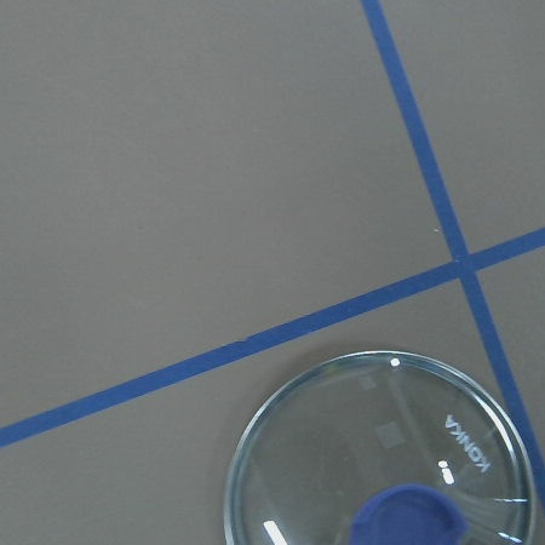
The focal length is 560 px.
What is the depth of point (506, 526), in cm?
32.3
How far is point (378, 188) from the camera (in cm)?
31.8
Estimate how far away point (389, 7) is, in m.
0.32
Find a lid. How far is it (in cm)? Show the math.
Position in the image: (383, 447)
Edges: (237, 448), (523, 448)
Apparent size = 523 - 237 = 286 px
Actual size ≈ 16.4 cm
Depth = focal length * actual size / apparent size = 560 * 16.4 / 286 = 32.1 cm
